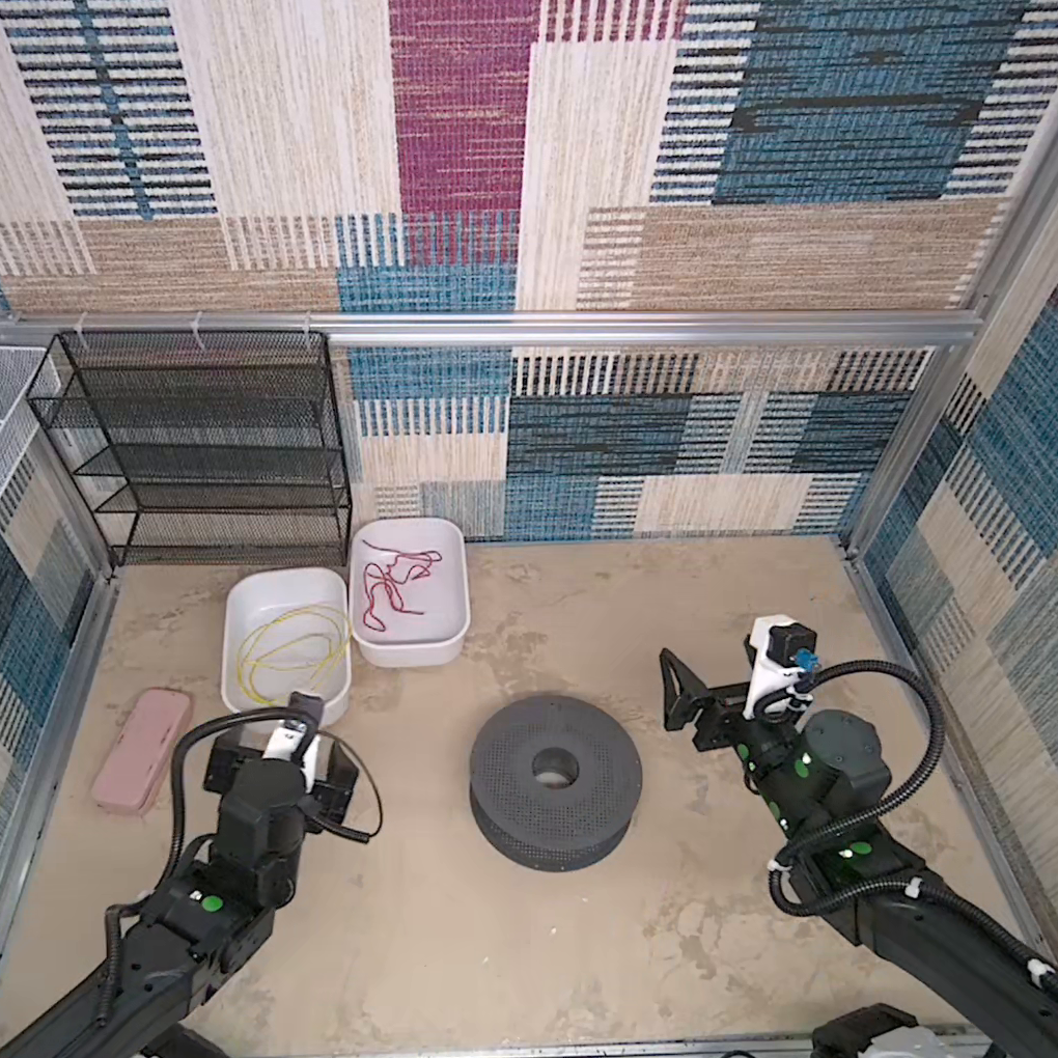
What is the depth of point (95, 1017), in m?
0.50
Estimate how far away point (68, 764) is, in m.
1.00
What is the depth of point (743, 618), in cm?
115.0
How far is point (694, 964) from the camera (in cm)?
83.7
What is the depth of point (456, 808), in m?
0.95
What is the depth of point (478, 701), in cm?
105.2
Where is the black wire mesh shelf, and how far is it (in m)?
(187, 447), 1.122 m
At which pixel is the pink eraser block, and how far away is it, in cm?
(152, 728), 99.7 cm
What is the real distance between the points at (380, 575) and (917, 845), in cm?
77.1
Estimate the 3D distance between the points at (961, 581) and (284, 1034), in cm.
99.7
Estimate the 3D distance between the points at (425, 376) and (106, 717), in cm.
62.4
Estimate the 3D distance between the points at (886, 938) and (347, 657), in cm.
66.3
